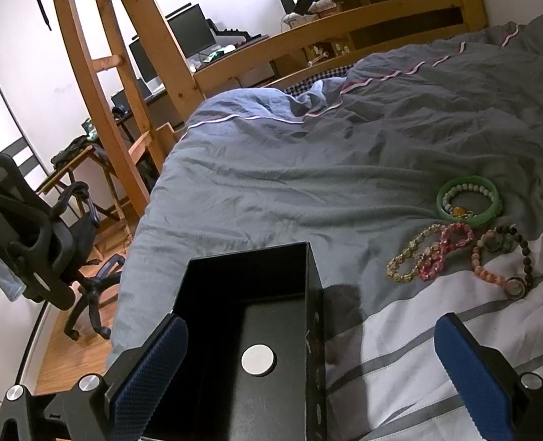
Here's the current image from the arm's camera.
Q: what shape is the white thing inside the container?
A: it's round, like a flat disc.
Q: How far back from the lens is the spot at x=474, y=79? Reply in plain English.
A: Looking through the camera, the spot at x=474, y=79 is about 0.452 m away.
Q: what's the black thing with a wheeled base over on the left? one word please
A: chair
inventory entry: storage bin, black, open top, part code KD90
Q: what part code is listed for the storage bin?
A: it's KD90
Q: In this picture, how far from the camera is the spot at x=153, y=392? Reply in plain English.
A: The range from the camera to the spot at x=153, y=392 is 0.082 m.
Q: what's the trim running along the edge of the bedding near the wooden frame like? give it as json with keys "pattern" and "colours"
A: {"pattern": "twisted stripes", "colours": ["red", "white"]}
